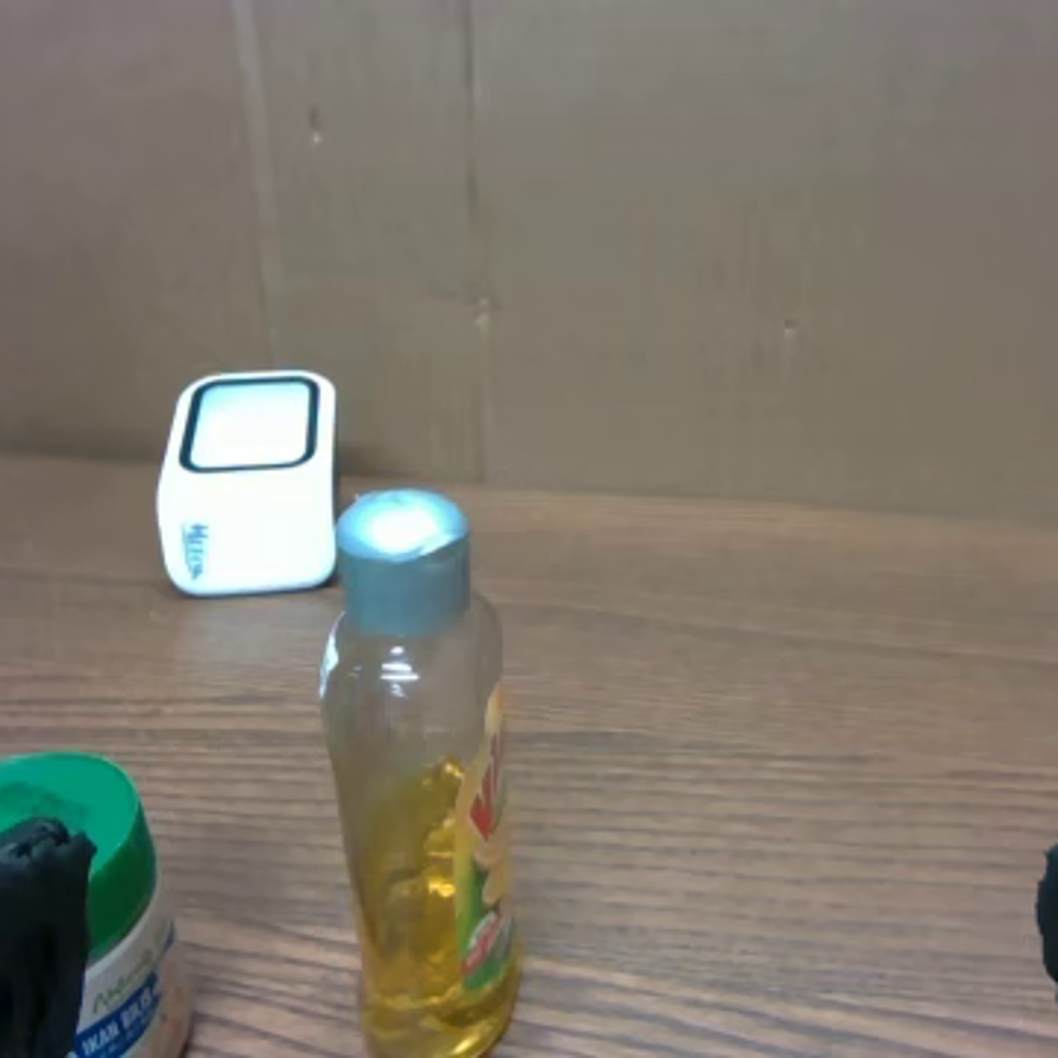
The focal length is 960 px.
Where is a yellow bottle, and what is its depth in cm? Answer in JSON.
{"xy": [409, 662], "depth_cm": 22.5}
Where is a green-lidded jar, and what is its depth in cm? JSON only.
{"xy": [72, 789], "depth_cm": 25.3}
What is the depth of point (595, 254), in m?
0.583
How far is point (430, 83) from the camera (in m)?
0.559
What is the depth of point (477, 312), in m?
0.610
